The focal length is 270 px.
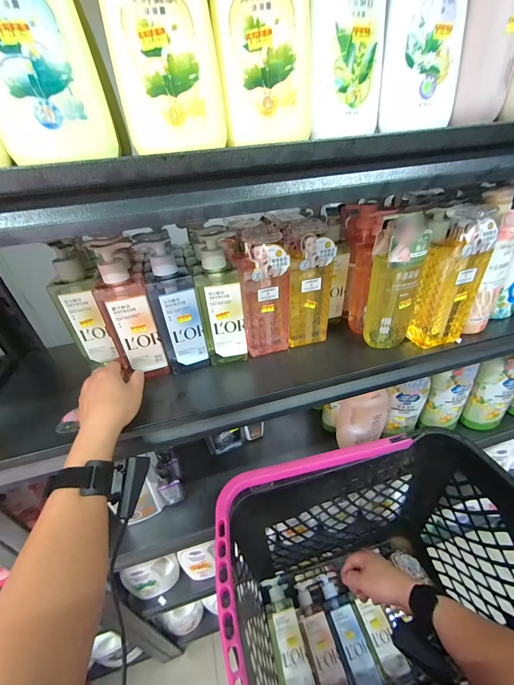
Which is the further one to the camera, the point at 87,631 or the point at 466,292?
the point at 466,292

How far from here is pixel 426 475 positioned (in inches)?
26.53

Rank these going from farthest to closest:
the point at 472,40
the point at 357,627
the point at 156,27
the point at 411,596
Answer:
the point at 357,627, the point at 411,596, the point at 472,40, the point at 156,27

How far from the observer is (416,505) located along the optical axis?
28.55 inches

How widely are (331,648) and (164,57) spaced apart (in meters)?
1.045

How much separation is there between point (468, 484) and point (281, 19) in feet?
2.661

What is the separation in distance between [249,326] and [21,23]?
1.216 feet

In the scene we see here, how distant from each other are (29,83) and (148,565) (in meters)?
0.907

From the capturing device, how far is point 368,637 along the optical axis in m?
0.635

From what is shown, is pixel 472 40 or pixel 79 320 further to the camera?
pixel 79 320

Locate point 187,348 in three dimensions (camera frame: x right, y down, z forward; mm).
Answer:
(-115, 9, 454)

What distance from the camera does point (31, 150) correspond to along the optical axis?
0.757ft

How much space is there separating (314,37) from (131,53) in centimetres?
16.2

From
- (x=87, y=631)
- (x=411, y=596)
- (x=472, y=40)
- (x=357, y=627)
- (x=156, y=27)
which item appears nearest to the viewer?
(x=156, y=27)

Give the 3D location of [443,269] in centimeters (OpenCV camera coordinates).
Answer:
(27.9, -10.9, 41.1)

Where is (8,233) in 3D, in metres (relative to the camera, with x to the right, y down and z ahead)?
(-0.205, -0.090, 0.226)

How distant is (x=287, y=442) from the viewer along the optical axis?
2.390 feet

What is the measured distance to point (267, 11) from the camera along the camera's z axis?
0.744ft

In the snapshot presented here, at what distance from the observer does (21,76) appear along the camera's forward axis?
0.208m

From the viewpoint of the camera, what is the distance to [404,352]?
1.622ft

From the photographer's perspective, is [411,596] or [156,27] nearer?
[156,27]

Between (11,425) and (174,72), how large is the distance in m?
0.614

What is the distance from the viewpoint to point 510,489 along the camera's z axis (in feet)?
1.664
